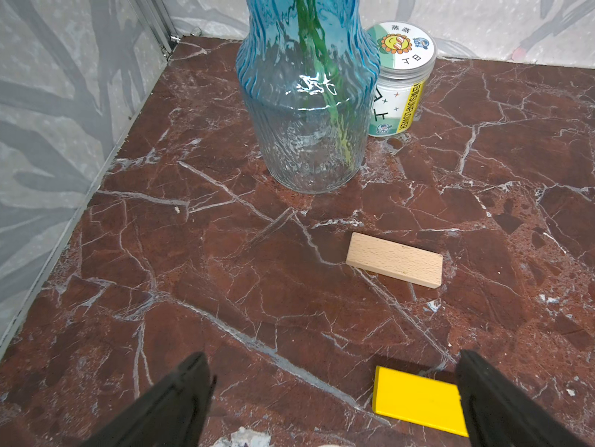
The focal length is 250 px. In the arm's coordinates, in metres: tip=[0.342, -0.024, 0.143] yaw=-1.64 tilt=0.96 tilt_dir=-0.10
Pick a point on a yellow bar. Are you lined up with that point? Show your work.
Yellow bar: at (417, 399)
Where the gripper would land if lowered straight down: (327, 364)
Offset right in the image ≈ 0.069 m
Offset up in the image ≈ -0.023 m
Image right, in the arm's axes = (cos(yaw), sin(yaw)) = (cos(-1.64), sin(-1.64)) = (-0.069, -0.998)
Image up, in the arm's axes = (-sin(yaw), cos(yaw)) = (0.998, -0.069)
Move = offset right * image right + offset up * image up = 0.069 * (-0.069, -0.998) + (-0.023) * (0.998, -0.069) = (-0.028, -0.067) m
Goal = tip + move = (0.342, -0.024) + (-0.028, -0.067) = (0.314, -0.091) m
Distance to move = sqrt((-0.028)^2 + (-0.067)^2) = 0.073 m
Lined up (within 0.02 m)? 0.073 >= 0.02, so no
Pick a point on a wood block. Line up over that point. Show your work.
Wood block: at (412, 264)
Where the gripper would land if lowered straight down: (327, 364)
Offset right in the image ≈ 0.081 m
Offset up in the image ≈ 0.078 m
Image right, in the arm's axes = (cos(yaw), sin(yaw)) = (cos(-1.64), sin(-1.64)) = (-0.069, -0.998)
Image up, in the arm's axes = (-sin(yaw), cos(yaw)) = (0.998, -0.069)
Move = offset right * image right + offset up * image up = 0.081 * (-0.069, -0.998) + 0.078 * (0.998, -0.069) = (0.072, -0.086) m
Goal = tip + move = (0.342, -0.024) + (0.072, -0.086) = (0.414, -0.110) m
Distance to move = sqrt(0.072^2 + (-0.086)^2) = 0.112 m
Lined up already (within 0.02 m)? 0.112 >= 0.02, so no
